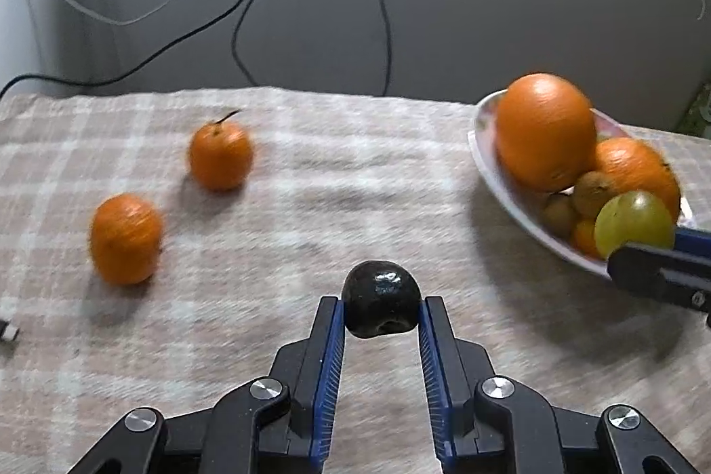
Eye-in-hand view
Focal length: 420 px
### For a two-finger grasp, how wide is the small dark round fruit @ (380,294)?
0.9 inches

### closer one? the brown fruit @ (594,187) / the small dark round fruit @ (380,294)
the small dark round fruit

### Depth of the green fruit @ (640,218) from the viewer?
5.3 inches

